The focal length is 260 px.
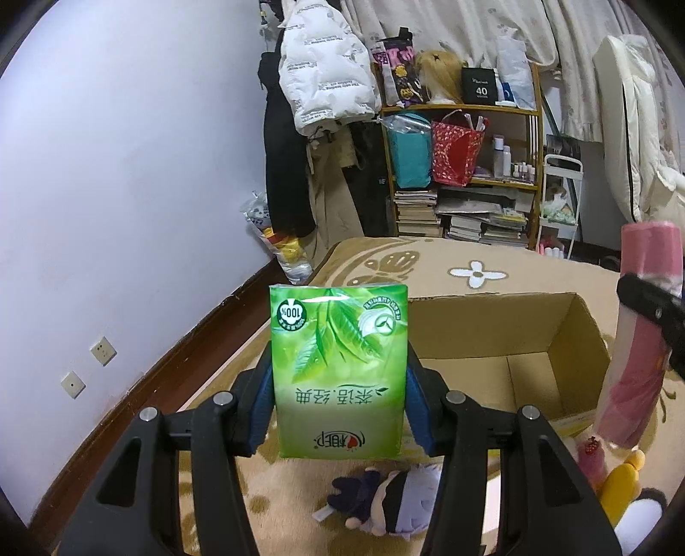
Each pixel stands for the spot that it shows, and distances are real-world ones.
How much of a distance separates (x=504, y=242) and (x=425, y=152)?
1.834 ft

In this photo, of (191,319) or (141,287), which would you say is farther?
(191,319)

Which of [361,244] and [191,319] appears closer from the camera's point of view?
[361,244]

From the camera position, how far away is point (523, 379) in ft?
0.84

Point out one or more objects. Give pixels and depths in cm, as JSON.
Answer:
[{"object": "small doll", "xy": [390, 501], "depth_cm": 16.1}, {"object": "green tissue pack", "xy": [338, 372], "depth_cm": 9.0}]

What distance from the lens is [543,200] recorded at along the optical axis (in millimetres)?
825

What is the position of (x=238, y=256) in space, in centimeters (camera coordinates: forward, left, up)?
(118.6, 47.7, 10.7)

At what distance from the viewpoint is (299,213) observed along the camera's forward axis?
1095 millimetres

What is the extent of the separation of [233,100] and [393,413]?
1.32m

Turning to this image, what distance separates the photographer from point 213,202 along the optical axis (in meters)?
1.01

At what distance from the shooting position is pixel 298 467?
0.770ft

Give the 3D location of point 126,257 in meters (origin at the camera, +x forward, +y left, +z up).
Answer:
(0.725, 0.769, 0.081)

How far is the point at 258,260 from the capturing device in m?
1.30

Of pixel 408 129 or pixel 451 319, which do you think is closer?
pixel 451 319

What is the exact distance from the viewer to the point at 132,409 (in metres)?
0.73

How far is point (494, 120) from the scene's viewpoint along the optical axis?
90.1 cm

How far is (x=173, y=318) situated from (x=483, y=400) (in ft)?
3.61

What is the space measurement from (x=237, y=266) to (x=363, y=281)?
862 mm
